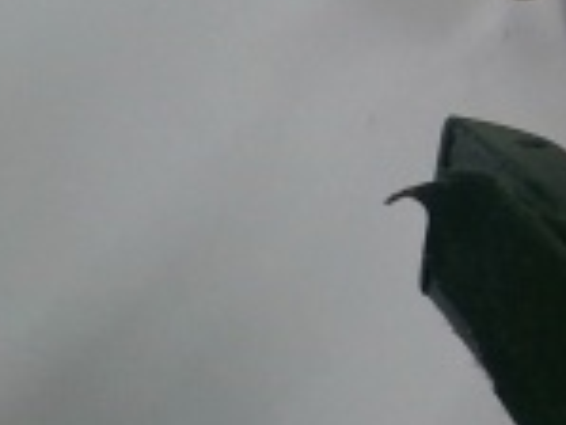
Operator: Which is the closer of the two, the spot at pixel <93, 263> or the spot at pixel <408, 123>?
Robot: spot at pixel <93, 263>
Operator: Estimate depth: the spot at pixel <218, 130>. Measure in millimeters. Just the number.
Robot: 195
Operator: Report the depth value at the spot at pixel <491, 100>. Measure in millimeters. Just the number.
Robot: 224
